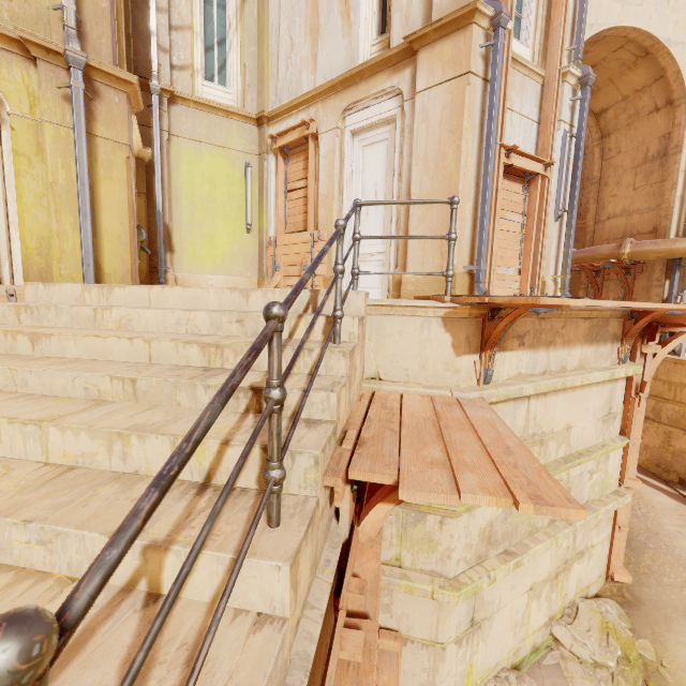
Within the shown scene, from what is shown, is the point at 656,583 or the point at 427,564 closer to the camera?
the point at 427,564

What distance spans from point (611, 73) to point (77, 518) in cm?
1503

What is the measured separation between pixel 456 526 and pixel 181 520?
320 centimetres

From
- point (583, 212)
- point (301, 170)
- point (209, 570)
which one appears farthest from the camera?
point (583, 212)

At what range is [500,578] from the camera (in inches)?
159

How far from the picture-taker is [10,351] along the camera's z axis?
10.4 ft

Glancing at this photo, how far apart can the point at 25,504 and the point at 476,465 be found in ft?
7.74

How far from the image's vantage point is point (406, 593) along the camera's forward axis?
3.80 m

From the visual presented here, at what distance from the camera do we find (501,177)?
6.32 meters

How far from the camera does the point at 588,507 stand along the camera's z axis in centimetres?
530

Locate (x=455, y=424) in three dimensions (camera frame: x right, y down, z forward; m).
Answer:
(0.88, 0.65, 2.71)

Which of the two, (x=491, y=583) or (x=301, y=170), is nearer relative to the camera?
(x=491, y=583)

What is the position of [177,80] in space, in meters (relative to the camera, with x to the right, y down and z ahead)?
(-4.01, -6.35, 8.30)

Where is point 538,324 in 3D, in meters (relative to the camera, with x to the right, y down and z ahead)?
(2.41, -0.23, 4.22)

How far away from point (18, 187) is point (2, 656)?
19.7 ft

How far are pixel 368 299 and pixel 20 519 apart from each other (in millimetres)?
3129

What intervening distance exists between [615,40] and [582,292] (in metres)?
7.00

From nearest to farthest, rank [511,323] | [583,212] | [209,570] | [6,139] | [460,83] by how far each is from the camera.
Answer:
1. [209,570]
2. [511,323]
3. [6,139]
4. [460,83]
5. [583,212]

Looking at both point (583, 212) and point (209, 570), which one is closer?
point (209, 570)

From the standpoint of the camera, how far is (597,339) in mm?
5016

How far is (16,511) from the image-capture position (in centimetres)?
160

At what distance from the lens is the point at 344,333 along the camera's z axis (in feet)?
10.2

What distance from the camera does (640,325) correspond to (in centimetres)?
522
